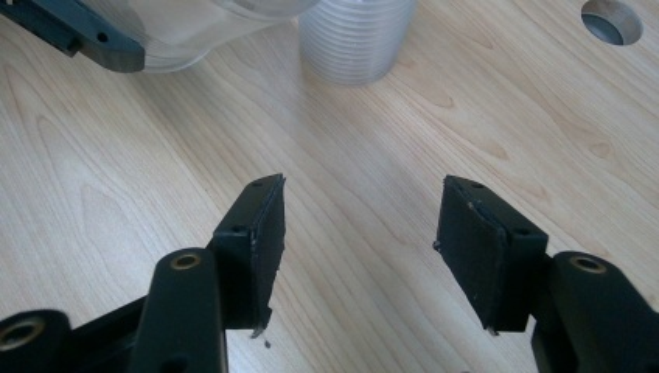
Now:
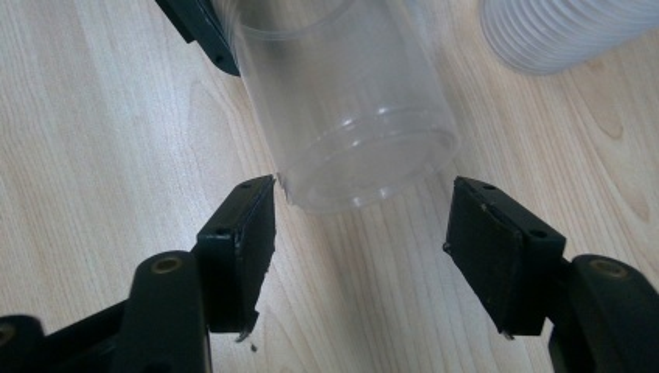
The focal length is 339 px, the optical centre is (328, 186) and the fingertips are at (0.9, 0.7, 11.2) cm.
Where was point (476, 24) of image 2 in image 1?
[305, 67]
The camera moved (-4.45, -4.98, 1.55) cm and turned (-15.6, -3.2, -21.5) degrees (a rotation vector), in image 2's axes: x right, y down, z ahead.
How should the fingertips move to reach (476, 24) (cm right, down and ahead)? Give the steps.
Match in image 1: (305, 67)
Lens distortion: small
Corrected for the turn = (305, 67) rotated by (15.6, 3.2, 21.5) degrees = (393, -45)
Shift in x = 393 - 476 = -83 px
Pixels from centre = 393 - 328 = 65 px
Depth = (focal length * move right - pixels from centre * move ahead) / shift = (339 * (-4.45) - 65 * 1.55) / (-83) = (-1508.55 - 100.75) / (-83) = -1609.3 / (-83) = 19.4 cm
Right of the camera = (x - centre x) * depth / focal length = (476 - 328) * 19.4 / 339 = 8.5 cm
Down from the camera = (y - centre y) * depth / focal length = (24 - 186) * 19.4 / 339 = -9.3 cm
From the fingertips = (right, down, depth) - fingertips = (8.5, -9.3, 19.4) - (0.9, 0.7, 11.2) = (7.6, -10.0, 8.2) cm
If I closed now, would that point be between the fingertips? no
